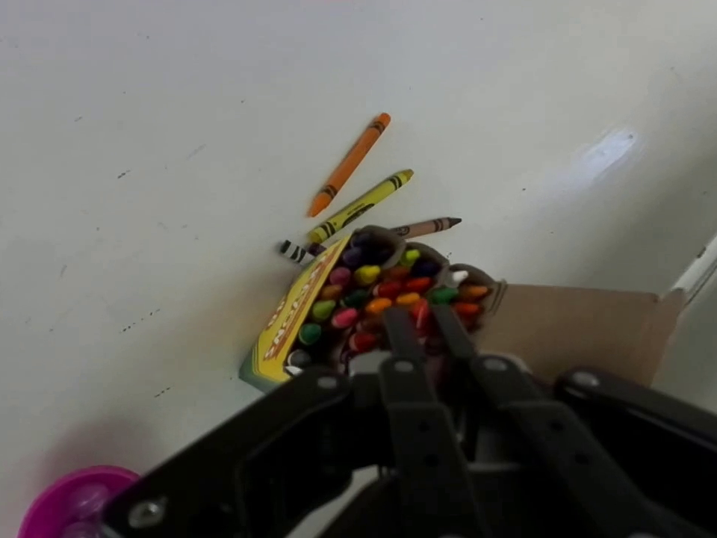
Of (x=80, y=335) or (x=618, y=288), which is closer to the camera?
(x=80, y=335)

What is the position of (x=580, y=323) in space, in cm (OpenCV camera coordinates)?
(7.3, 1.8, 18.8)

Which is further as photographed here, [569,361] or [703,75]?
[703,75]

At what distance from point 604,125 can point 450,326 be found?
37.0 cm

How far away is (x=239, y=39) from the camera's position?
339 mm

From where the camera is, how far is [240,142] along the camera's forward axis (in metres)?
0.325

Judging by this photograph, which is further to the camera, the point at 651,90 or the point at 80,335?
the point at 651,90

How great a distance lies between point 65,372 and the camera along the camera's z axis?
0.862 feet

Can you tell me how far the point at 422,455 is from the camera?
0.092m

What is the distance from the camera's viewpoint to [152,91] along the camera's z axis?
0.310 metres

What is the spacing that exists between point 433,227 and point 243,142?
0.434 feet

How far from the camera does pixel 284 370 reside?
0.743 ft

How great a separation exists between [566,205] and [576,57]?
13.3cm

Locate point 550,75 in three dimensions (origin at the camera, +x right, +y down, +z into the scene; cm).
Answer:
(14.9, -15.1, 44.1)

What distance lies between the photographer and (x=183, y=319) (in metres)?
0.291

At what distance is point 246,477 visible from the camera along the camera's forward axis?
0.093 m

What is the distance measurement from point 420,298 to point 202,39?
0.220m
